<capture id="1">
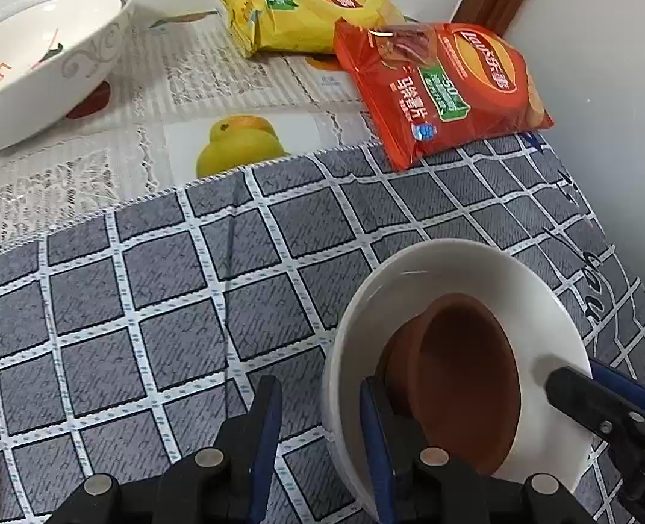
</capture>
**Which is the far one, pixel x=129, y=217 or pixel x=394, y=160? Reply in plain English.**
In terms of distance to the camera, between pixel x=129, y=217 and pixel x=394, y=160 the larger belongs to pixel x=394, y=160.

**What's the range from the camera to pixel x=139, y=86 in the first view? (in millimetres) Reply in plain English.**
The depth of pixel x=139, y=86 in the first view is 234 millimeters.

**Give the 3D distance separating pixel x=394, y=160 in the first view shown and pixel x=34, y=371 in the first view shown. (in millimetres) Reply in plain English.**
Pixel x=394, y=160 in the first view shown and pixel x=34, y=371 in the first view shown sit about 229 millimeters from each other.

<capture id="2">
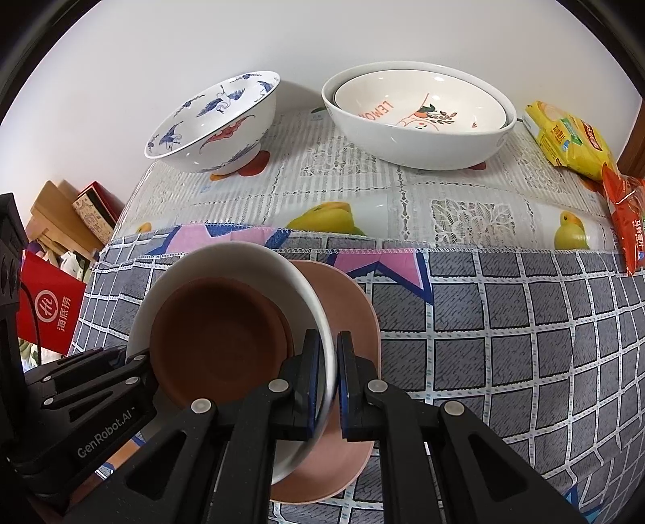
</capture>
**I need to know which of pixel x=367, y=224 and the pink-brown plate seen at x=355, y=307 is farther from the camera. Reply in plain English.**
Looking at pixel x=367, y=224 and the pink-brown plate seen at x=355, y=307, the one further back is pixel x=367, y=224.

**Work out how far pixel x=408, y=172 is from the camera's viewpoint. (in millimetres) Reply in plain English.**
Pixel x=408, y=172 appears at a camera distance of 216 millimeters.

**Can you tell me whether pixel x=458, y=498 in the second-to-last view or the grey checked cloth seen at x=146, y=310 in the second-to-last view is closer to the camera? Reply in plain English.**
Depth-wise, of pixel x=458, y=498 in the second-to-last view and the grey checked cloth seen at x=146, y=310 in the second-to-last view, the nearer is pixel x=458, y=498 in the second-to-last view.

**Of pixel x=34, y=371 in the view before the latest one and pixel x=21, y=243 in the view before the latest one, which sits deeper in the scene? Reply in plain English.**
Of pixel x=34, y=371 in the view before the latest one and pixel x=21, y=243 in the view before the latest one, the one farther from the camera is pixel x=21, y=243 in the view before the latest one.

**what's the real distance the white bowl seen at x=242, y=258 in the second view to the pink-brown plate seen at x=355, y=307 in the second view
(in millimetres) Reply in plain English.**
Measured point to point, the white bowl seen at x=242, y=258 in the second view and the pink-brown plate seen at x=355, y=307 in the second view are 65 millimeters apart.

